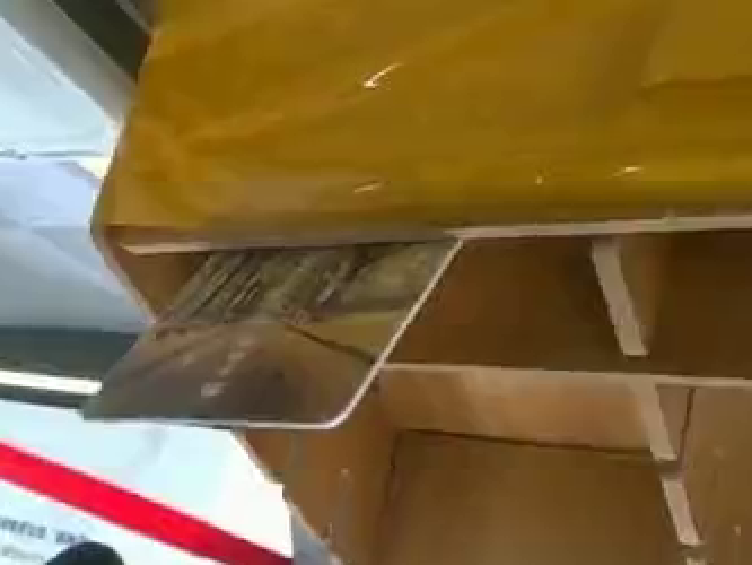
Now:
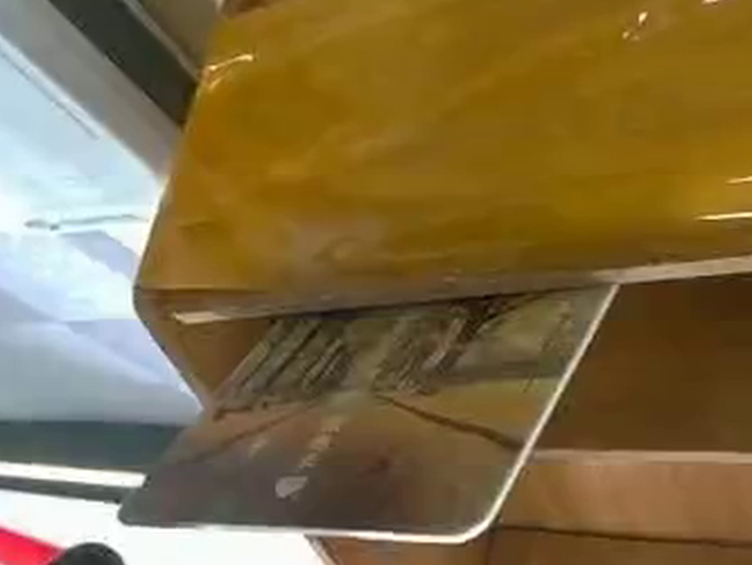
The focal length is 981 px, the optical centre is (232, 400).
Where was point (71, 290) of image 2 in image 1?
[36, 192]
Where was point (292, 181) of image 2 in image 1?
[223, 140]
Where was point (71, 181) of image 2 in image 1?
[39, 120]
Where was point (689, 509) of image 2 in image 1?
[559, 418]
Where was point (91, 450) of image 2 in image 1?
[54, 358]
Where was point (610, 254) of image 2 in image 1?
[455, 216]
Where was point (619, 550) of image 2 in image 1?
[504, 452]
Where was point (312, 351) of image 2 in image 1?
[235, 284]
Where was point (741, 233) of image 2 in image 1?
[542, 207]
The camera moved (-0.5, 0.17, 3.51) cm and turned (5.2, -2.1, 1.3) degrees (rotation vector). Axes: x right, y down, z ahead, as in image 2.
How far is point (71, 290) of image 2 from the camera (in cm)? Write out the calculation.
Match in image 1: (36, 192)
Lens distortion: small
Corrected for the turn = (36, 192) rotated by (-5.2, 2.1, -1.3) degrees = (72, 289)
Shift in x = 72 - 71 = 1 px, too small to triangulate
Depth ~ 264.4 cm
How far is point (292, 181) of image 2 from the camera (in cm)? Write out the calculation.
Match in image 1: (223, 140)
Lens distortion: small
Corrected for the turn = (223, 140) rotated by (-5.2, 2.1, -1.3) degrees = (254, 233)
Shift in y = 233 - 181 = 52 px
Pixels from centre = 233 - 400 = -167 px
Depth = (focal length * move down - pixels from centre * move ahead) / shift = (981 * 0.17 - (-167) * 3.51) / 52 = (166.77 - (-586.17)) / 52 = 752.94 / 52 = 14.5 cm
